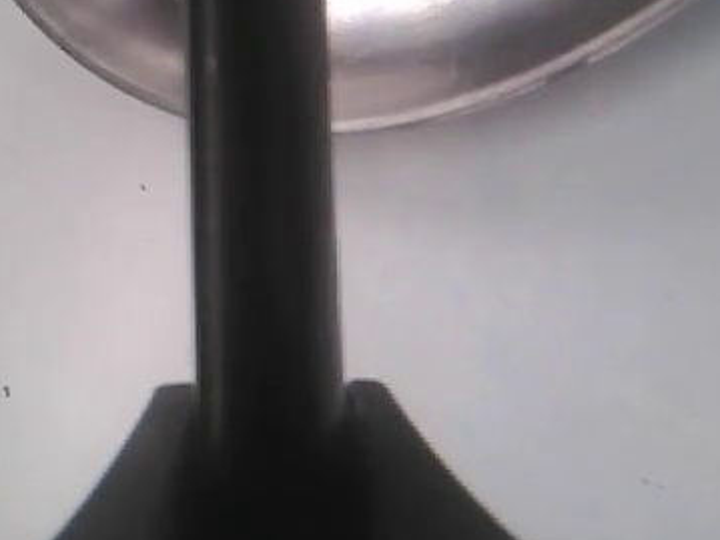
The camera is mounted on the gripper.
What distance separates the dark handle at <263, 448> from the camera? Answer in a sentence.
The camera is 9.9 cm from the dark handle at <263, 448>.

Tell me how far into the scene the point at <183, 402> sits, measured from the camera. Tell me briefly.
10.7 cm or so.

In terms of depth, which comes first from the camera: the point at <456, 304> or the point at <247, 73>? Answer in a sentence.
The point at <247, 73> is the nearer one.

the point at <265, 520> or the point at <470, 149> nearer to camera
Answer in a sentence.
I'd say the point at <265, 520>.

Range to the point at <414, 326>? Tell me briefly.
Looks like 22.5 cm.

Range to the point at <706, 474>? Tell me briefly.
Close to 20.0 cm.

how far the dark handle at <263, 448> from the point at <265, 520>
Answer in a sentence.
They're about 0.7 cm apart.

